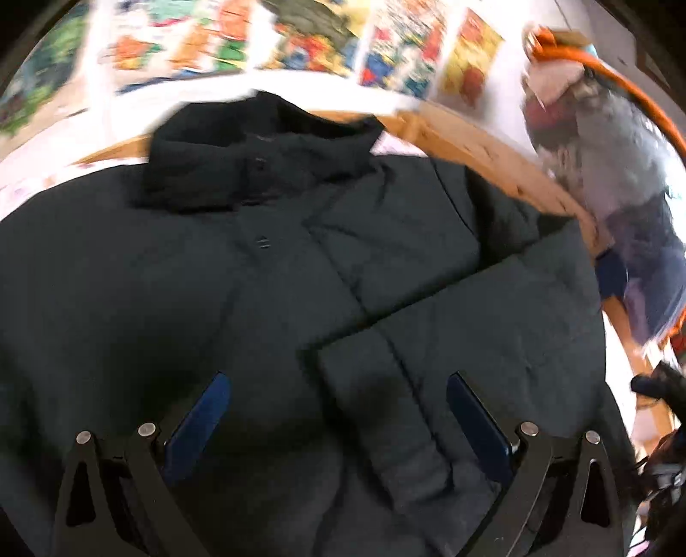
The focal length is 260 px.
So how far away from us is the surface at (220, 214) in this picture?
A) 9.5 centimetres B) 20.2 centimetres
B
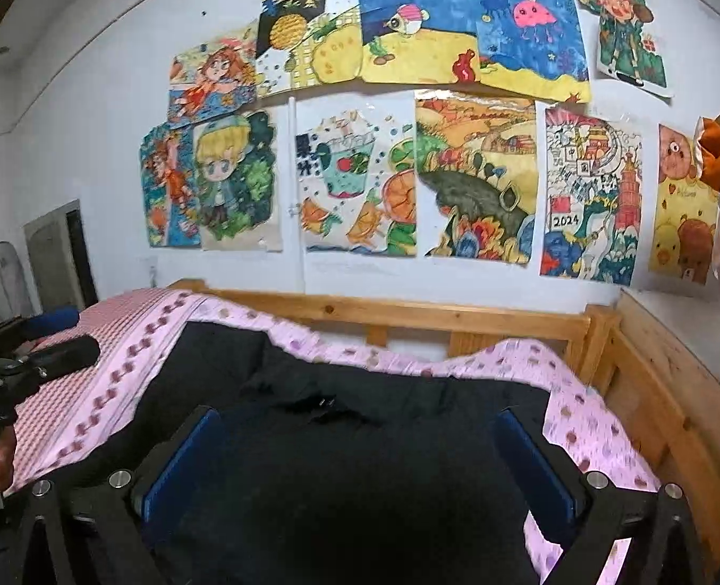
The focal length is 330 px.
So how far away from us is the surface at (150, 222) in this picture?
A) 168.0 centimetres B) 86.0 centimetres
B
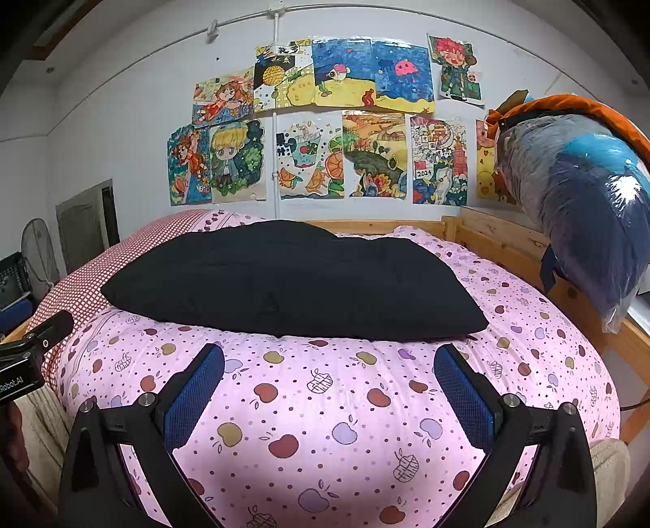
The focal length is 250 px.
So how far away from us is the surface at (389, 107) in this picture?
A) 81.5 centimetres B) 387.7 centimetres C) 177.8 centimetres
A
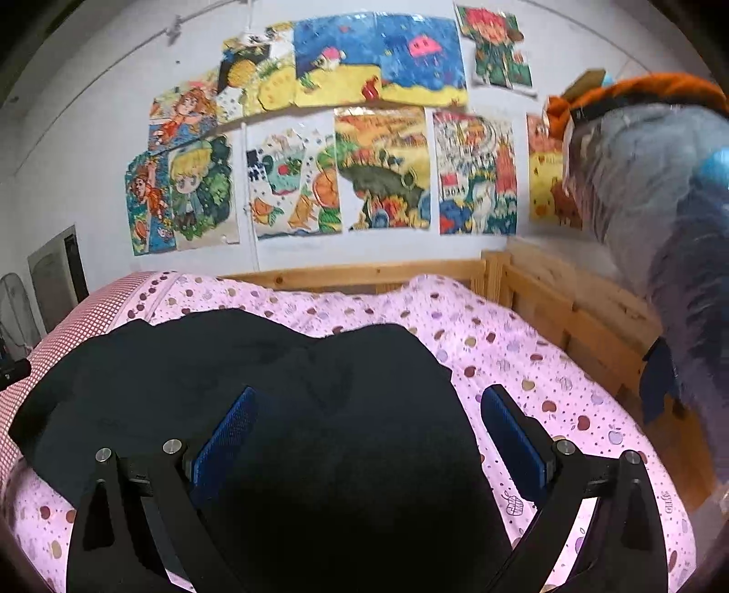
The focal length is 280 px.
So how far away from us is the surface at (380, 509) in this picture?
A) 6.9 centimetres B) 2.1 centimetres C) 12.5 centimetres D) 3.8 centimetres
C
